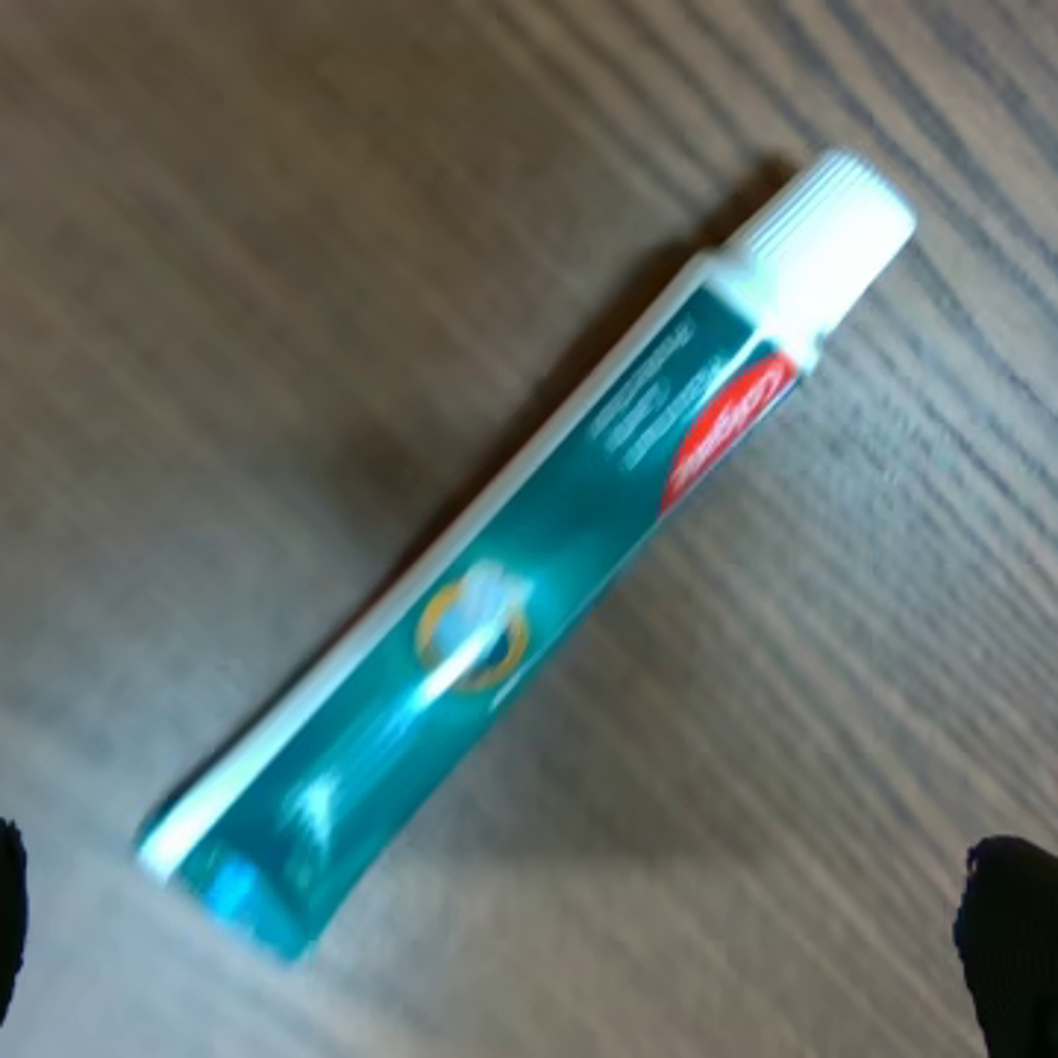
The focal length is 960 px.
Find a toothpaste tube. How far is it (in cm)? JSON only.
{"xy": [271, 833], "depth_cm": 14.8}
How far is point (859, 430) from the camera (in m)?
0.143
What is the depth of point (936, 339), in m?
0.140
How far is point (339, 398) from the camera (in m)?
0.144
